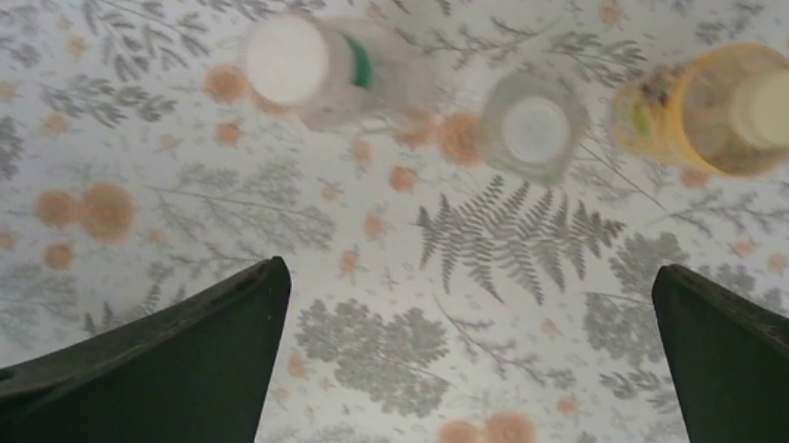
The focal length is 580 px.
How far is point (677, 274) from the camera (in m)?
0.14
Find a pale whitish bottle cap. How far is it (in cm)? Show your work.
Location: (777, 111)
Endpoints: (779, 71), (779, 147)
Size in the image = 147 − 71 = 76 px
Actual size ≈ 2.9 cm
Distance from the camera = focal length × actual size ÷ size in the image = 580 × 2.9 ÷ 76 = 22.1 cm
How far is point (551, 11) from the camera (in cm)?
42.8
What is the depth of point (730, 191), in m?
0.44
